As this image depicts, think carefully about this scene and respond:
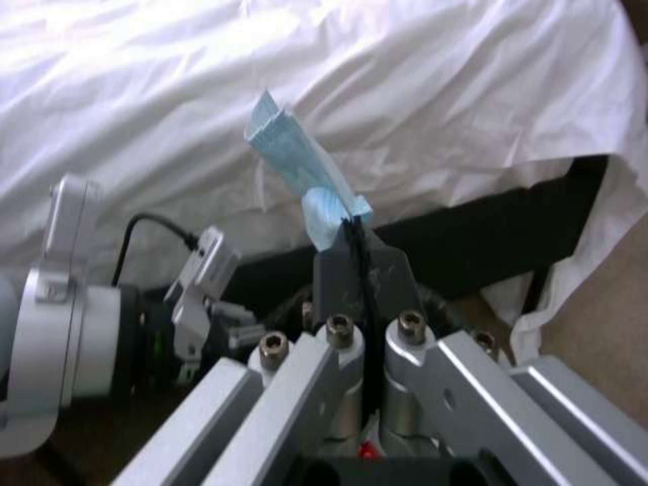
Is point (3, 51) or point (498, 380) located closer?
point (498, 380)

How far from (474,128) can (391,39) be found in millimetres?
140

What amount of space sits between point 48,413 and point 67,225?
0.316ft

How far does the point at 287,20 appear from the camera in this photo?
0.401 m

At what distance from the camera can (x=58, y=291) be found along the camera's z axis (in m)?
0.215

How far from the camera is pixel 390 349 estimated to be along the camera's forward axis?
0.298 feet

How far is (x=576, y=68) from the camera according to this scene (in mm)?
425

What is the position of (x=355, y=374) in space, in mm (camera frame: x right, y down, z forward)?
(8, 27, 90)

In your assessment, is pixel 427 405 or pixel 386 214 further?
pixel 386 214

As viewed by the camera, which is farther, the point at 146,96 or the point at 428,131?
the point at 428,131

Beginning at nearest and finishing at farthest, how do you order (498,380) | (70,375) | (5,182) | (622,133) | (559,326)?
(498,380) → (70,375) → (5,182) → (622,133) → (559,326)

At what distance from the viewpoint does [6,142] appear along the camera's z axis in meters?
0.342

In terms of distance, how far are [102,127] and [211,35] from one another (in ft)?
0.468

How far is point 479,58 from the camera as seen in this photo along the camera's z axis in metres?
0.408

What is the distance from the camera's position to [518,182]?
0.472 meters

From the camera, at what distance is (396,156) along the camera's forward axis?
42.5cm

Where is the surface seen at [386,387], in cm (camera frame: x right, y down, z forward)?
(1.7, 3.1, 9.5)

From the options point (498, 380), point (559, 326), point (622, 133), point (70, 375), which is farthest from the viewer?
point (559, 326)

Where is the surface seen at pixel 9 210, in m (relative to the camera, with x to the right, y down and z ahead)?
(-0.336, -0.026, 0.347)

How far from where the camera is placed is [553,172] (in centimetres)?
52.1

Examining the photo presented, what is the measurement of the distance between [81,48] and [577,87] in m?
0.604

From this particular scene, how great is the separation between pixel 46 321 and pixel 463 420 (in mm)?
253

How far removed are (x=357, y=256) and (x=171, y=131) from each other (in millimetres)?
314
